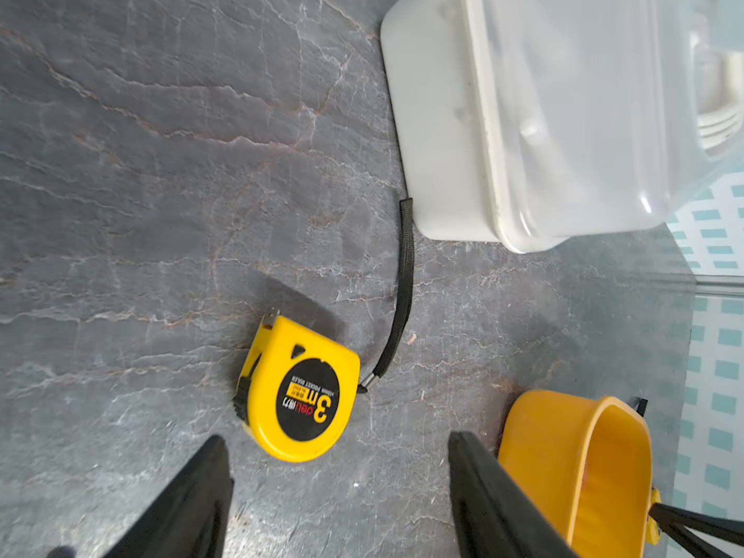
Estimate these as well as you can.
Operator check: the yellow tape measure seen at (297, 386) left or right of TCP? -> Left!
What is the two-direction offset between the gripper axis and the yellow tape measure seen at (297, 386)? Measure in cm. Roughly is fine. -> Move 2 cm left and 3 cm down.
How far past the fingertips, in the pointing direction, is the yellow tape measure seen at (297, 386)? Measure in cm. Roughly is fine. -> 5 cm in the pointing direction.
